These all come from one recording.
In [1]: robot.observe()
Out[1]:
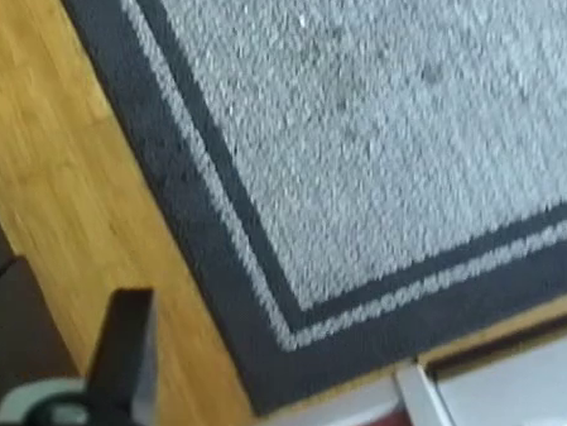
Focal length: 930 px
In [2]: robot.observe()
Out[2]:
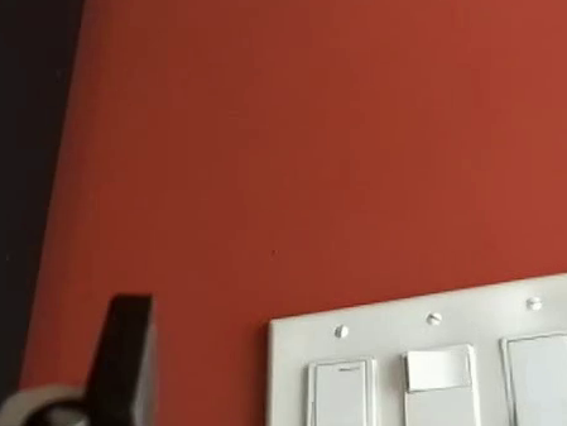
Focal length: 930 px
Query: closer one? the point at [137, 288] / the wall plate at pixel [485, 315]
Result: the wall plate at pixel [485, 315]
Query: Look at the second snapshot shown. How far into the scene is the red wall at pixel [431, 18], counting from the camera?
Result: approximately 0.53 metres
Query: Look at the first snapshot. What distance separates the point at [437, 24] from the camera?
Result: approximately 1.24 metres
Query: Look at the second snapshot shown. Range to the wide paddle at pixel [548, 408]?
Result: approximately 0.39 metres
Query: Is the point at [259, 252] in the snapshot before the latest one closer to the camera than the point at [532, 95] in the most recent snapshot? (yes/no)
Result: no
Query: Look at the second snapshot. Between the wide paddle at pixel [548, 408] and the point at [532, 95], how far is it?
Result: approximately 0.17 metres
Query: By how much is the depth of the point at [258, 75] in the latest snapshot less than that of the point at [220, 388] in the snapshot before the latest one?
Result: 0.81 metres
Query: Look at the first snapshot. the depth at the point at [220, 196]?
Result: approximately 1.29 metres
